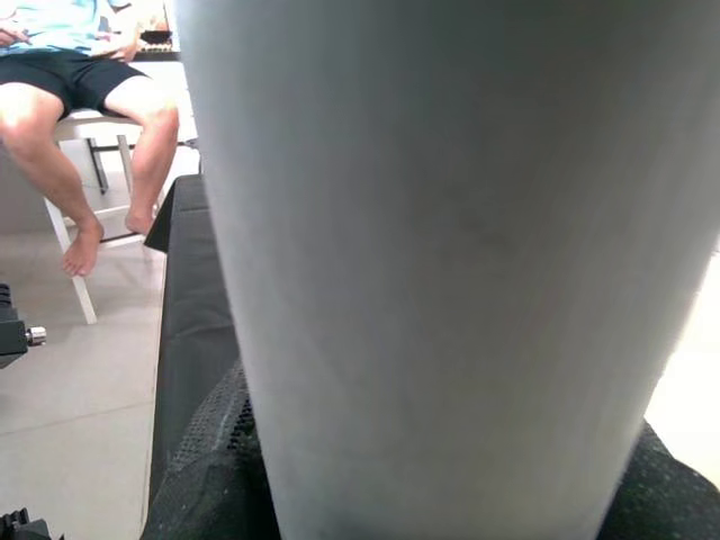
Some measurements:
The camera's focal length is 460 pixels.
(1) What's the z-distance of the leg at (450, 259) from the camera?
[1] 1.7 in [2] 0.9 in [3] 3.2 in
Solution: 1
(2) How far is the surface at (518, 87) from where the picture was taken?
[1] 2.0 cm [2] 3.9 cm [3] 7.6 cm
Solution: 2
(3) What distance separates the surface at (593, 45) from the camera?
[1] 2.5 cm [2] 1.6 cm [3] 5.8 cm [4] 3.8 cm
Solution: 4
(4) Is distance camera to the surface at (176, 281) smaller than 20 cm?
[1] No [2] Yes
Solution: 1
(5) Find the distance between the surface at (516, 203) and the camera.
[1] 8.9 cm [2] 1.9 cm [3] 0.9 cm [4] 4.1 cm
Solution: 4
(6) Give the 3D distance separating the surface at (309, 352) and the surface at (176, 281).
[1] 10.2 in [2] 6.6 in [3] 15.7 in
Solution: 3
